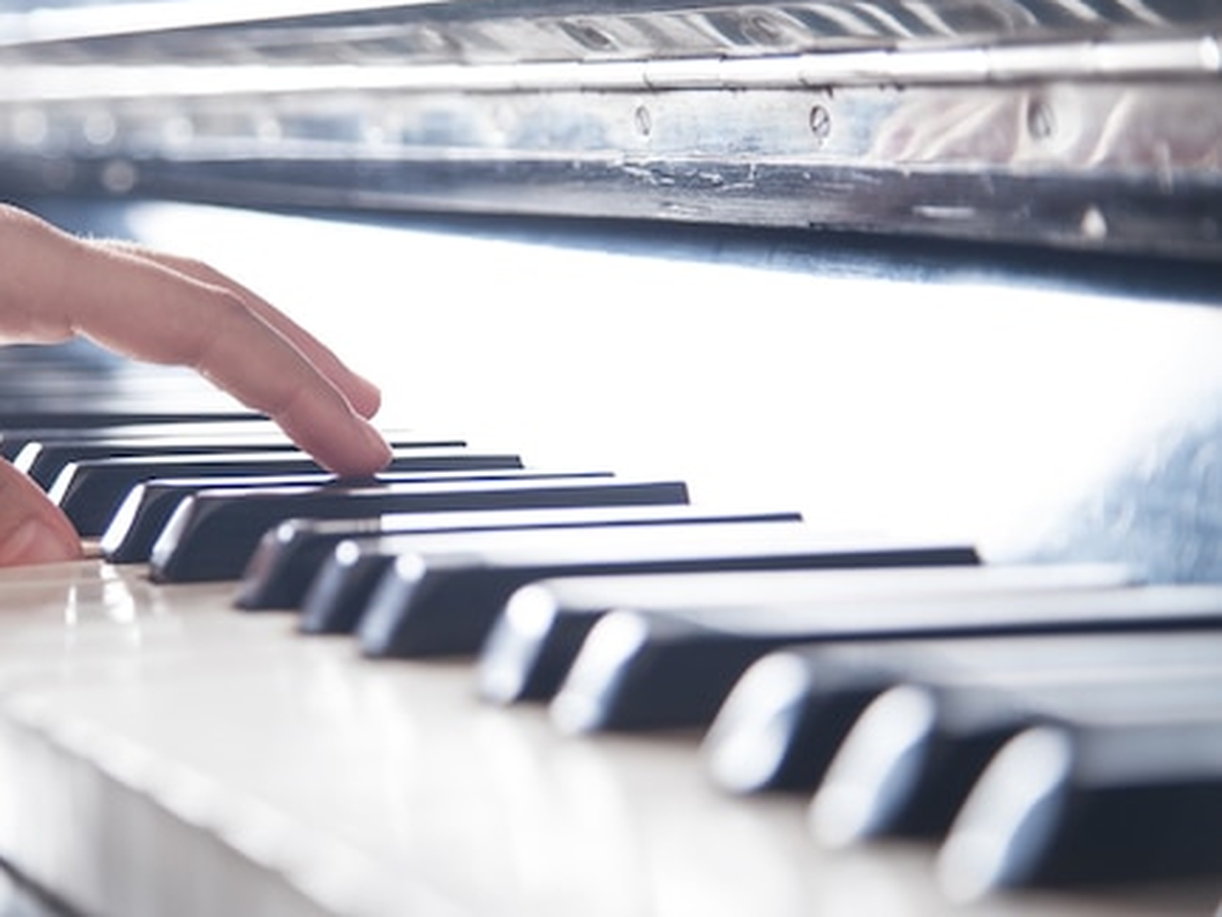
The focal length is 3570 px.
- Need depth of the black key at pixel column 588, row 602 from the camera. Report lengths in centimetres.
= 49.3
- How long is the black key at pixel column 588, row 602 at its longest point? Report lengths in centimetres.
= 8.8
